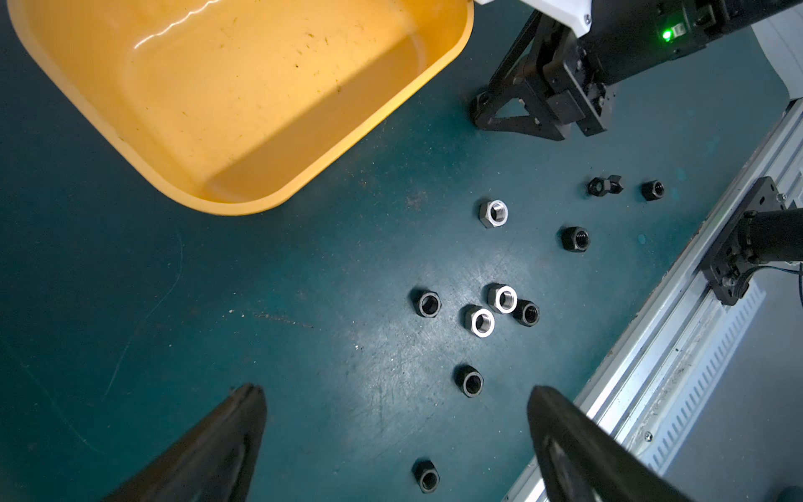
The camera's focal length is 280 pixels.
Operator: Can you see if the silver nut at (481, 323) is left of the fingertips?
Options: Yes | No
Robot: No
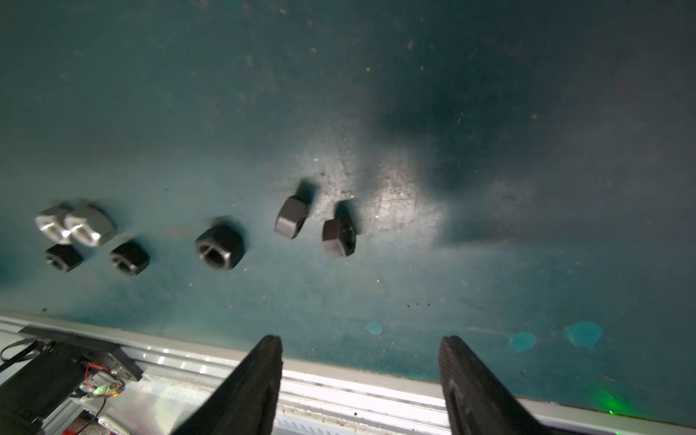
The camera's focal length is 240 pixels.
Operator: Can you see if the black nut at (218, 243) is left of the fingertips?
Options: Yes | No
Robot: Yes
